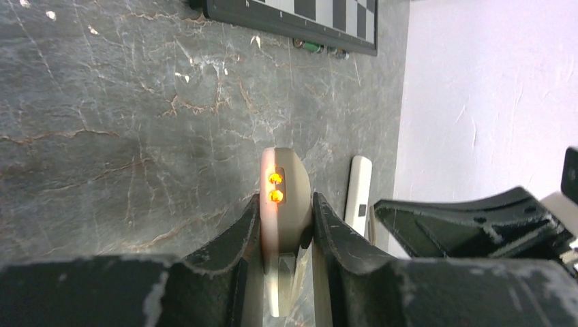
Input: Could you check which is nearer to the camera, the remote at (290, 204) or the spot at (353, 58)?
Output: the remote at (290, 204)
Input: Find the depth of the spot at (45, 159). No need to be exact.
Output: 10 centimeters
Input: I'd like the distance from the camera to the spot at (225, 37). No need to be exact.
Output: 18 centimeters
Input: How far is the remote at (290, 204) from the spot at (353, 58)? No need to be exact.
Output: 32 centimeters
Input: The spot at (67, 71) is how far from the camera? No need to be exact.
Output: 11 centimeters
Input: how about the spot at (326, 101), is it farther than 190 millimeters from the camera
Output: yes
